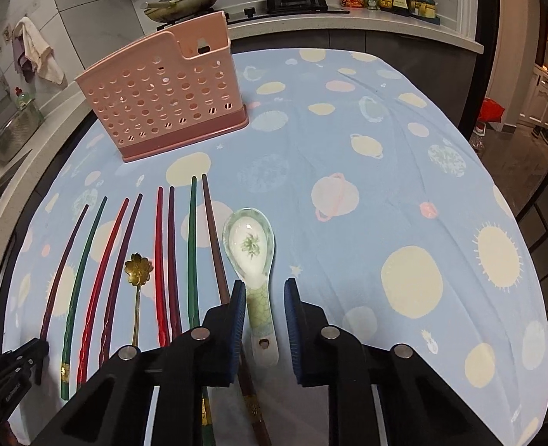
> please estimate depth for point column 324, row 207
A. 19.2 cm
B. 37.8 cm
A. 19.2 cm
> How long would a straight line from the pink holder at column 163, row 99 to point column 312, row 158 be?
A. 31.8 cm
B. 17.5 cm
C. 9.6 cm
D. 5.3 cm
B. 17.5 cm
> What's the distance to point column 312, row 158 from the camera position?
A. 118.1 cm
B. 39.2 cm
C. 68.0 cm
D. 22.6 cm
D. 22.6 cm
> Along the viewing direction, how far away is the pink holder at column 163, row 99?
A. 5.8 cm
B. 22.1 cm
C. 11.4 cm
B. 22.1 cm
> Would you say the white ceramic spoon at column 252, row 263 sits under 40 cm away from the camera?
A. No
B. Yes
B. Yes
> Depth check: which is nearer the camera, point column 343, row 362 or point column 115, row 70?
A. point column 115, row 70
B. point column 343, row 362
B. point column 343, row 362
